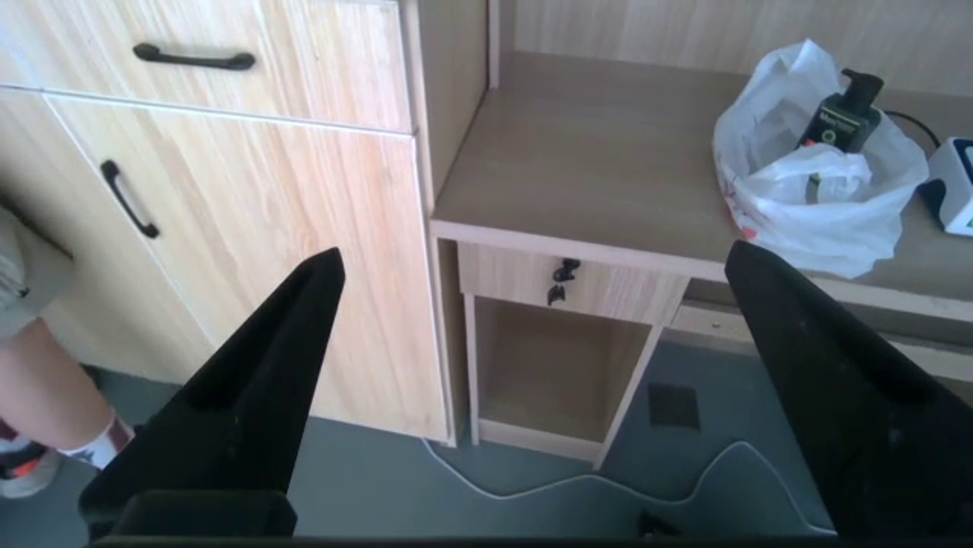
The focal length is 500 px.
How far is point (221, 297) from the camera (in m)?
0.746
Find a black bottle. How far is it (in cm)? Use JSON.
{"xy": [846, 119], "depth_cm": 54.9}
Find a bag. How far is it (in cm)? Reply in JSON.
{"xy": [829, 226], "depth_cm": 47.9}
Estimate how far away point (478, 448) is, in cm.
102.2
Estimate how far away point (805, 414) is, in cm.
9.7
